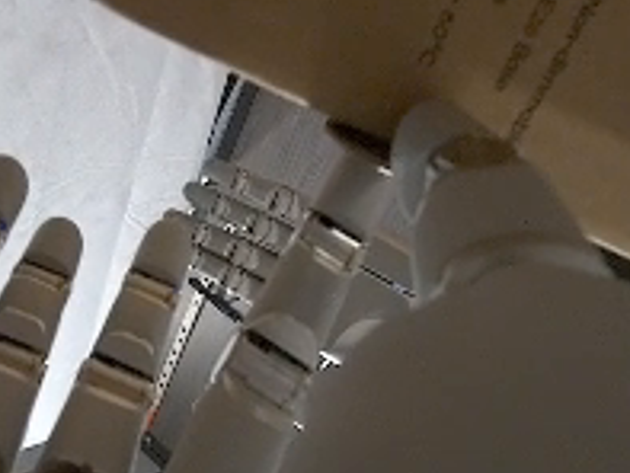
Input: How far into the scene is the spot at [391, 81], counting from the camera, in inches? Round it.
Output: 6
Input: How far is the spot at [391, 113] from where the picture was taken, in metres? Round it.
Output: 0.15
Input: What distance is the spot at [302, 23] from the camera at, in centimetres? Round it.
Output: 14
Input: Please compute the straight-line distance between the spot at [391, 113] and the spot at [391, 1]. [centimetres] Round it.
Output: 2
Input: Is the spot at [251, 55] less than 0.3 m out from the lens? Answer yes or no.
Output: yes
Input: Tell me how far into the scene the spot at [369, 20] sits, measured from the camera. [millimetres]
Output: 145
